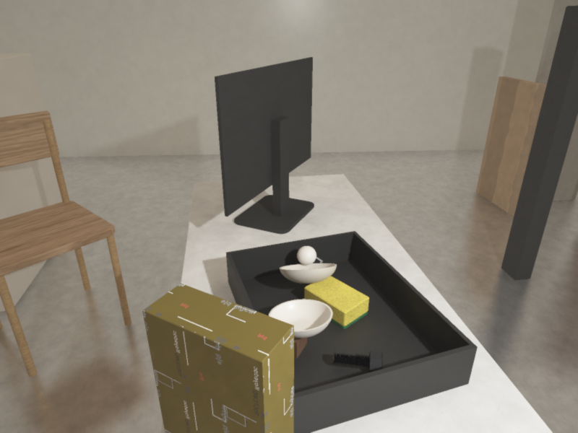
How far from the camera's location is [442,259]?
228.6 cm

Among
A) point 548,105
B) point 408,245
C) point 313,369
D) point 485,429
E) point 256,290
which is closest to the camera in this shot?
point 485,429

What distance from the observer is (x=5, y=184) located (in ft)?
6.26

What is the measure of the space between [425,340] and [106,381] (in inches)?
49.10

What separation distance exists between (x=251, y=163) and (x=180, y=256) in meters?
1.42

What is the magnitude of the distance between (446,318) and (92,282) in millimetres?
1874

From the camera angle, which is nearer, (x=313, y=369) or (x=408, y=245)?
(x=313, y=369)

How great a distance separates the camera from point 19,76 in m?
2.11

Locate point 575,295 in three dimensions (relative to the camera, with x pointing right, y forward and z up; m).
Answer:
(1.348, 1.987, -0.372)

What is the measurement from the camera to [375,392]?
59.4 cm

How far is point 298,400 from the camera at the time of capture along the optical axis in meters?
0.55

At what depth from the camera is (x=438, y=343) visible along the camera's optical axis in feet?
2.33

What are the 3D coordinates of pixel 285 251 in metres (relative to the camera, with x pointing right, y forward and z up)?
(-0.007, 0.923, -0.077)

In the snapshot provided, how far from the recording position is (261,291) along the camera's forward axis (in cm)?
87.8

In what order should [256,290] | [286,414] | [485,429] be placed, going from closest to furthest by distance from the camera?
[286,414], [485,429], [256,290]

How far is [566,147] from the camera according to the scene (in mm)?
1821

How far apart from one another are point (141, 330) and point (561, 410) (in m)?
1.57

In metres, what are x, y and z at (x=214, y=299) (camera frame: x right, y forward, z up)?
(-0.087, 0.488, -0.096)

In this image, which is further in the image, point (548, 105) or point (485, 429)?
point (548, 105)

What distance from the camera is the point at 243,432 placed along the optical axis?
0.46 metres

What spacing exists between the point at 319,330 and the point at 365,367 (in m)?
0.10

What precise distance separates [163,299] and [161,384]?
11.1 cm

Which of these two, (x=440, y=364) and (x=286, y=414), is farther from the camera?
(x=440, y=364)
